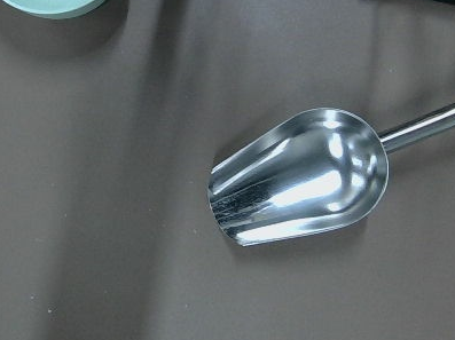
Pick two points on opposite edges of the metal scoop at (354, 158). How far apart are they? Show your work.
Real size ≈ 8.4 cm
Edge pixels: (344, 110), (367, 214)
Size in the image = √((367 − 344)² + (214 − 110)²) = 107 px
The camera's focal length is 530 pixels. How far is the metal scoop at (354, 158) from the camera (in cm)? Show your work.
Distance = focal length × real size ÷ size in the image = 530 × 8.4 ÷ 107 = 41.6 cm
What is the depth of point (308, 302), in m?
0.45
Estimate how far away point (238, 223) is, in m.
0.45
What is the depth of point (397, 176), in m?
0.46
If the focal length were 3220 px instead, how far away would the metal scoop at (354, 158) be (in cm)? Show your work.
Distance = focal length × real size ÷ size in the image = 3220 × 8.4 ÷ 107 = 252.8 cm
